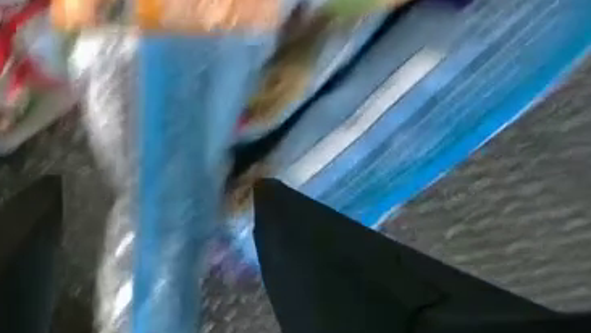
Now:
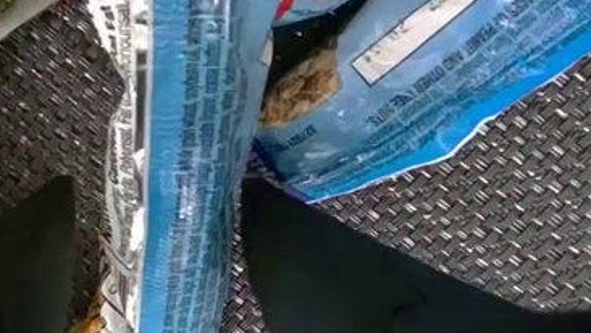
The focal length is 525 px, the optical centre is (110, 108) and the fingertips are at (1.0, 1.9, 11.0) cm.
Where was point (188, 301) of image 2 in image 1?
out of view
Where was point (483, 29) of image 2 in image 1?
[379, 146]
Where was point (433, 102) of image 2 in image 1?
[348, 198]
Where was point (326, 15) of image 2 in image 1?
[264, 138]
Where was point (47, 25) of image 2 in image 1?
[52, 136]
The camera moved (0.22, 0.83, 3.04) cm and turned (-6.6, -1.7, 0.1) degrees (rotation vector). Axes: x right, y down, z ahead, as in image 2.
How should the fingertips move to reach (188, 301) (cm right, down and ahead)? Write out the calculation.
Match in image 1: out of view, so can't triangulate
Depth ≈ 9.0 cm
Right of the camera = (x − centre x) × depth / focal length = (188 − 110) × 9.0 / 525 = 1.3 cm
Down from the camera = (y − centre y) × depth / focal length = (301 − 108) × 9.0 / 525 = 3.3 cm
Offset = (right, down, depth) − fingertips = (1.3, 3.3, 9.0) − (1.0, 1.9, 11.0) = (0.3, 1.4, -2.0) cm
Between the fingers? yes
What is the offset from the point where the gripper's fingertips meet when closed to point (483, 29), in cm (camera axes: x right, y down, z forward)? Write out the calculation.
Match in image 1: (379, 146)
Lens distortion: small
Without the rotation = (379, 146) rotated by (6.6, 1.7, -0.1) degrees = (399, 85)
Shift in x = 399 − 483 = -84 px
Pixels from centre = 399 − 110 = 289 px
Depth = (focal length × move right − pixels from centre × move ahead) / shift = (525 × 0.22 − 289 × 3.04) / (-84) = (115.5 − 878.56) / (-84) = -763.06 / (-84) = 9.1 cm
Right of the camera = (x − centre x) × depth / focal length = (483 − 110) × 9.1 / 525 = 6.5 cm
Down from the camera = (y − centre y) × depth / focal length = (29 − 108) × 9.1 / 525 = -1.4 cm
Offset = (right, down, depth) − fingertips = (6.5, -1.4, 9.1) − (1.0, 1.9, 11.0) = (5.5, -3.3, -1.9) cm
Between the fingers? no
